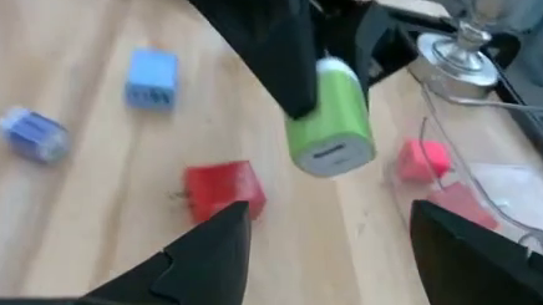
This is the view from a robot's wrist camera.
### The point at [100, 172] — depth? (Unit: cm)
33 cm

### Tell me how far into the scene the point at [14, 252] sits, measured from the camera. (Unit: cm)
28 cm

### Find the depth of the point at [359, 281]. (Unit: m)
0.32 m

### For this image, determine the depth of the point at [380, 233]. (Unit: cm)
36 cm

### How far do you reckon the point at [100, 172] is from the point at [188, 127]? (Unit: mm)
92 mm

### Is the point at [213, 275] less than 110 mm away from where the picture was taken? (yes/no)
Yes

